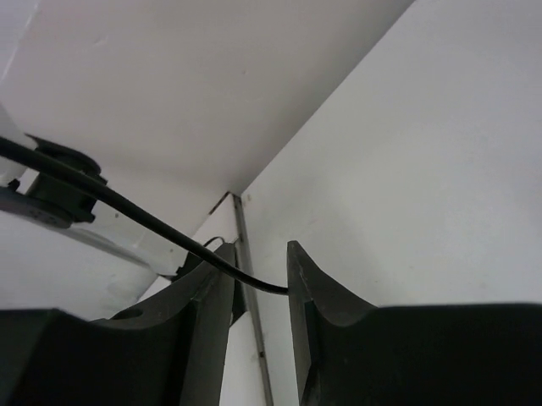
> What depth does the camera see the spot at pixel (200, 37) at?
70.5 centimeters
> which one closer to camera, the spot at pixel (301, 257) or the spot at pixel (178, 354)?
The spot at pixel (178, 354)
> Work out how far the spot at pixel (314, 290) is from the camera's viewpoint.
8.9 centimeters
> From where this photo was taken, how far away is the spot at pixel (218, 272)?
11.0 centimeters
